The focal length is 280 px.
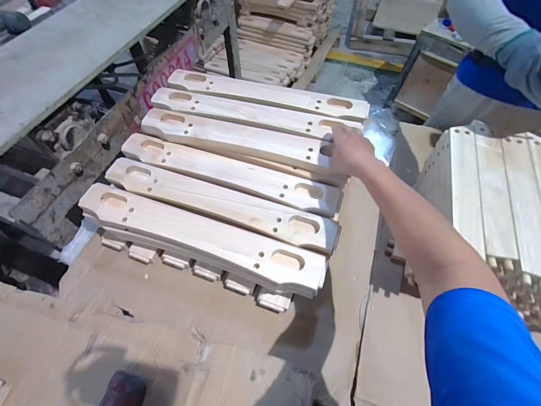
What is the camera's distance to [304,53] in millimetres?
1763

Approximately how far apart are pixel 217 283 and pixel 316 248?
0.738ft

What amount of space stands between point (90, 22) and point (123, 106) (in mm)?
235

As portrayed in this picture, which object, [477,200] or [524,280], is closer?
[524,280]

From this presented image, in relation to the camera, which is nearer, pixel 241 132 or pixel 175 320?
pixel 175 320

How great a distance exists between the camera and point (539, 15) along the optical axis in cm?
51.9

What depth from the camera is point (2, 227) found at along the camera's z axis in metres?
0.969

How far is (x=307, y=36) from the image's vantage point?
1.701 m

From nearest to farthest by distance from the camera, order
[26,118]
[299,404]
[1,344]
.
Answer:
[299,404]
[1,344]
[26,118]

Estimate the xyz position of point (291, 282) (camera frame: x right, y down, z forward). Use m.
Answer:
(0.034, 0.131, 0.467)

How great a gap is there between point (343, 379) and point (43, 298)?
52.5 centimetres

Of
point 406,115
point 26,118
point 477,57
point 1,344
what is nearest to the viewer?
point 1,344

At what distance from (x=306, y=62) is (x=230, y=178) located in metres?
1.511

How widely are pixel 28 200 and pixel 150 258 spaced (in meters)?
0.248

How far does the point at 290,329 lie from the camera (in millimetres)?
531

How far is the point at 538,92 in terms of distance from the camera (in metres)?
0.439

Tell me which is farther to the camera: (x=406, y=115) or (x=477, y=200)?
(x=406, y=115)

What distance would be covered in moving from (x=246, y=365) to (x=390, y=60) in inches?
85.84

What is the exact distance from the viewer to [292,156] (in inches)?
22.45

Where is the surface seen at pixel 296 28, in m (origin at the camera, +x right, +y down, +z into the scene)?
(0.154, -1.047, 1.705)

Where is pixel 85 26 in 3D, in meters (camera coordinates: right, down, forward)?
(-0.456, -0.434, 0.698)

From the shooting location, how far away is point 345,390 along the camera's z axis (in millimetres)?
481

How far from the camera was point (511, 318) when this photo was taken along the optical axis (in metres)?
0.203
